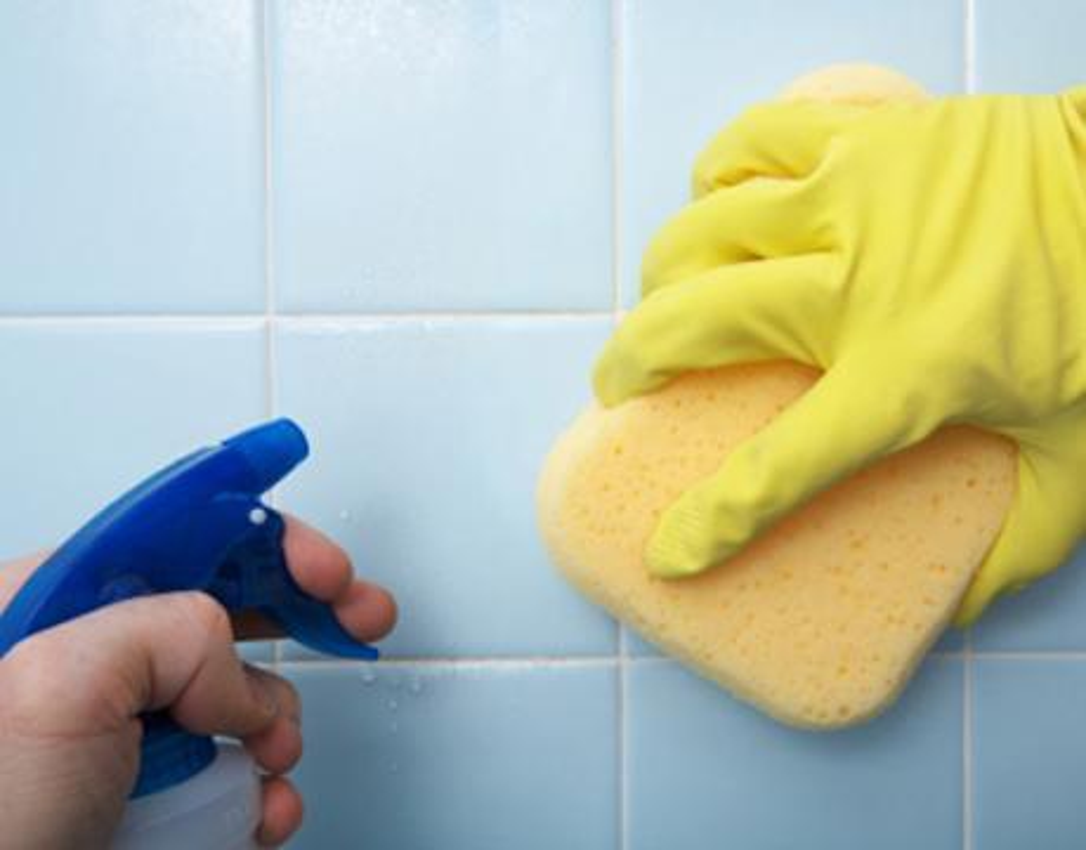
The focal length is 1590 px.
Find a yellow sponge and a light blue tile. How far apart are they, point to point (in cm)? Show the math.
Yellow sponge: at (794, 574), depth: about 46.3 cm
Light blue tile: at (445, 471), depth: about 49.7 cm
Difference across the image: about 10.8 cm
Depth difference = 49.7 - 46.3 = 3.4 cm
Total distance = sqrt(difference across the image^2 + depth difference^2) = sqrt(10.8^2 + 3.4^2) = 11.3 cm
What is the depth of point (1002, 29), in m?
0.499
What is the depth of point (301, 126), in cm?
49.7
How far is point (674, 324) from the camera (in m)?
0.442
